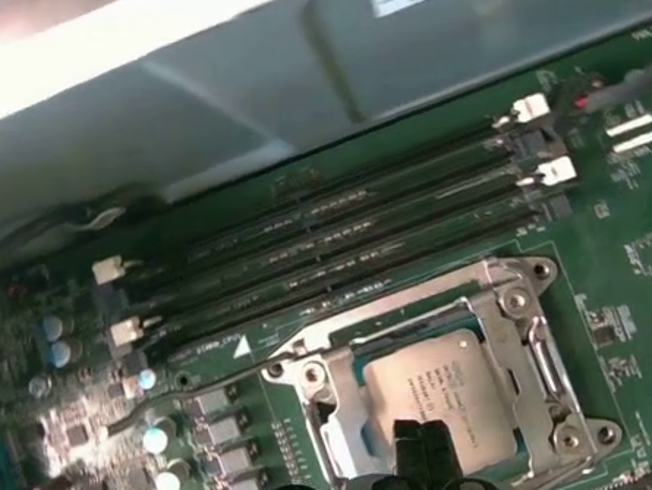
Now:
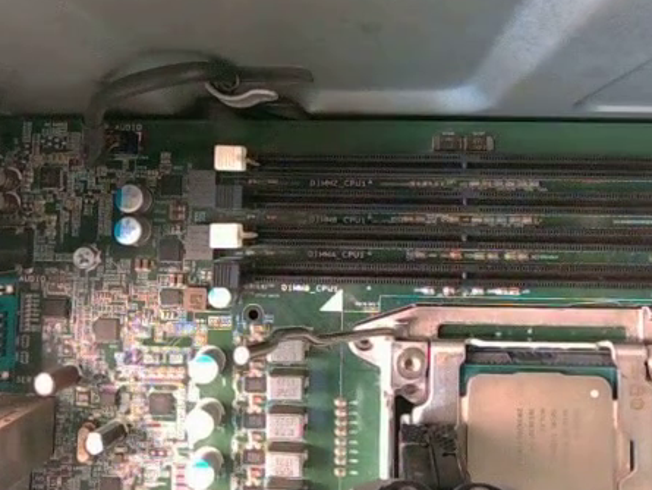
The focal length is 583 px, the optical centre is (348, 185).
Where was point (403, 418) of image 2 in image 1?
[329, 419]
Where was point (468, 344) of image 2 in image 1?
[352, 343]
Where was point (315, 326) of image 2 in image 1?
[234, 371]
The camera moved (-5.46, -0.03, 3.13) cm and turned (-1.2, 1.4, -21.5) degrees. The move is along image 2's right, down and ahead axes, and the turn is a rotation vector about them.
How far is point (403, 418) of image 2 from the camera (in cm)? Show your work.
In image 1: (329, 419)
Lens distortion: small
Without the rotation = (329, 419) rotated by (1.2, -1.4, 21.5) degrees = (233, 380)
Shift in x = 233 − 403 = -170 px
Pixels from centre = 233 − 348 = -115 px
Depth = (focal length × move right − pixels from centre × move ahead) / shift = (583 × (-5.46) − (-115) × 3.13) / (-170) = (-3183.18 − (-359.95)) / (-170) = -2823.23 / (-170) = 16.6 cm
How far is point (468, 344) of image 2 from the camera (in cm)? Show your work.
In image 1: (352, 343)
Lens distortion: small
Without the rotation = (352, 343) rotated by (1.2, -1.4, 21.5) degrees = (282, 318)
Shift in x = 282 − 468 = -186 px
Pixels from centre = 282 − 348 = -66 px
Depth = (focal length × move right − pixels from centre × move ahead) / shift = (583 × (-5.46) − (-66) × 3.13) / (-186) = (-3183.18 − (-206.58)) / (-186) = -2976.6 / (-186) = 16.0 cm
